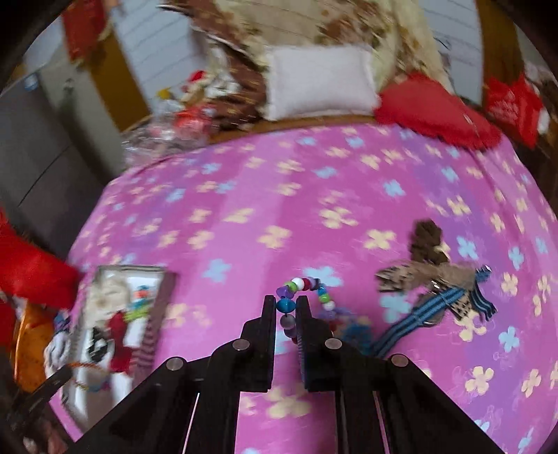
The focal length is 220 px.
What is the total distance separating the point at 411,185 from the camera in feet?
1.038

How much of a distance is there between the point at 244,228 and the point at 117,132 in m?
1.403

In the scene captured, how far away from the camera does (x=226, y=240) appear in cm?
33.3

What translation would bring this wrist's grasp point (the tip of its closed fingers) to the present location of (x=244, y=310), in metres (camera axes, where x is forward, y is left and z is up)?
(0.126, 0.047, -0.041)

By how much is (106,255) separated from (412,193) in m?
0.676

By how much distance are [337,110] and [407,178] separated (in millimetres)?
451

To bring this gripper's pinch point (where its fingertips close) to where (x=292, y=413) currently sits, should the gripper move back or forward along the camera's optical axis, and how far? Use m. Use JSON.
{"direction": "forward", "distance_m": 0.043}

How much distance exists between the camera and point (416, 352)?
0.177m

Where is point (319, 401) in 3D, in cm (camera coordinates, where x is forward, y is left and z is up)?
(17.5, -3.9, -15.5)

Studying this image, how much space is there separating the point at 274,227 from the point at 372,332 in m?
0.204

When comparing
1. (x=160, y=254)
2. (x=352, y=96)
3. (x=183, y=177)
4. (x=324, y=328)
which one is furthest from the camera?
(x=352, y=96)

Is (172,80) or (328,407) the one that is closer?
(328,407)

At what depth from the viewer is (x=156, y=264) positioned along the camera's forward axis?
0.341 m

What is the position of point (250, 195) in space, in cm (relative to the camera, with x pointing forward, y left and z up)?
(38.8, 5.7, 9.8)

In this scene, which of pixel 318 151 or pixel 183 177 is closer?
pixel 318 151

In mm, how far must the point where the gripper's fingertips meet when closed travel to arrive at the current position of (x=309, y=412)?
139

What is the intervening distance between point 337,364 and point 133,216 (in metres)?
0.596

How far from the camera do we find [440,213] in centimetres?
27.0

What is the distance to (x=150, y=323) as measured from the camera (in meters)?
0.238

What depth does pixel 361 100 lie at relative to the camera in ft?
1.883

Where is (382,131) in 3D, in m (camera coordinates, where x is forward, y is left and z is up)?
(0.439, -0.254, 0.291)

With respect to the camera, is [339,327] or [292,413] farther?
[339,327]

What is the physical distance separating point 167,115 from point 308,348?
1.008 metres

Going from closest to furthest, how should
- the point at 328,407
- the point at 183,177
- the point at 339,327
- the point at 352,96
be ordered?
the point at 328,407
the point at 339,327
the point at 183,177
the point at 352,96

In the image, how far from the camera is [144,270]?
304 mm

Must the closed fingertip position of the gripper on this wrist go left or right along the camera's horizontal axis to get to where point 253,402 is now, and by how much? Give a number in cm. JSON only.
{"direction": "left", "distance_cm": 3.1}

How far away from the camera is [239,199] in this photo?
1.273ft
